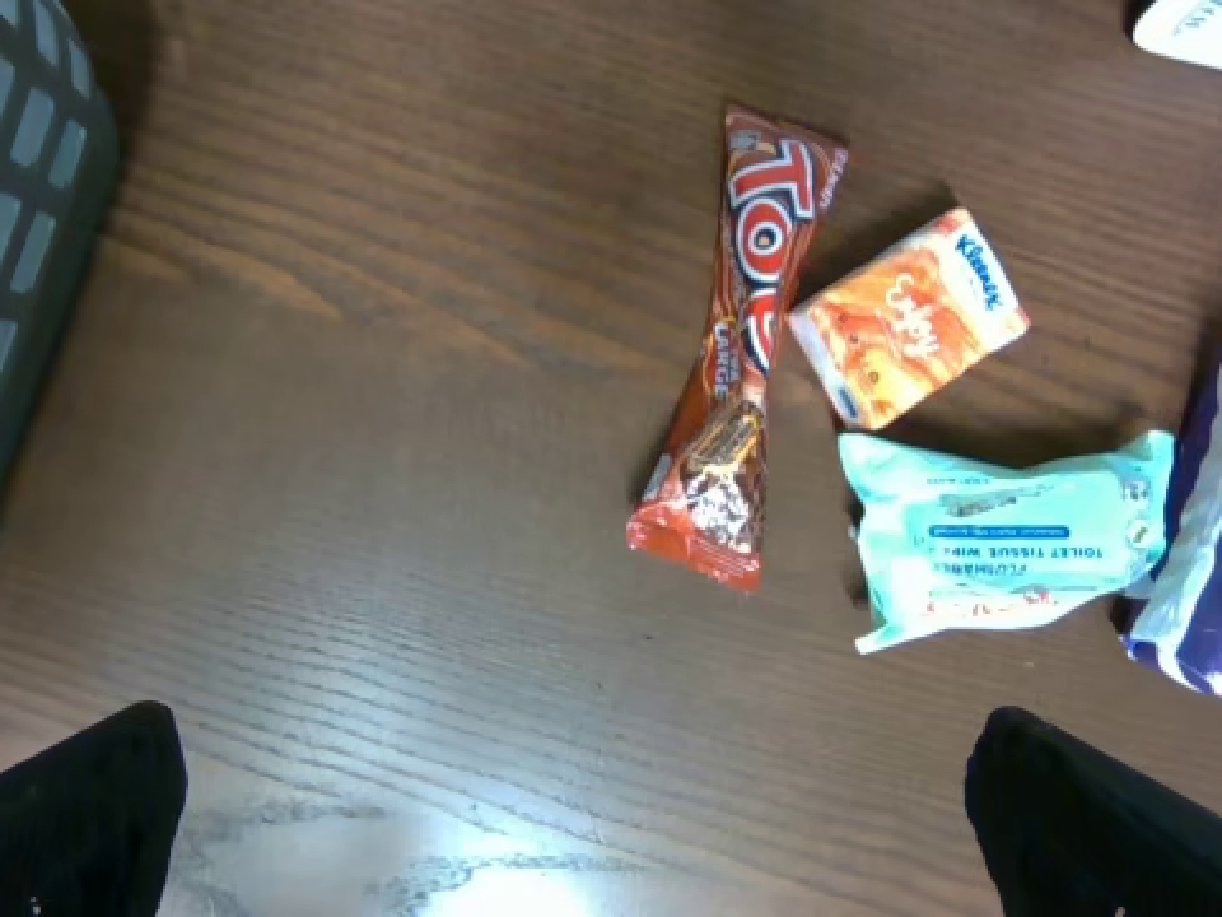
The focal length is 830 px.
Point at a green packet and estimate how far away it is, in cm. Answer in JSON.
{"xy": [999, 543], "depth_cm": 28.9}
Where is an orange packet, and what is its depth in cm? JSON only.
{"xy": [897, 329], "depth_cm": 29.8}
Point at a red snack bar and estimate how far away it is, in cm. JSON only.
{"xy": [698, 518], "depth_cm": 30.0}
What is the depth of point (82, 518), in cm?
31.6
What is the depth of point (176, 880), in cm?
31.9
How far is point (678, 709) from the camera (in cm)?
32.6
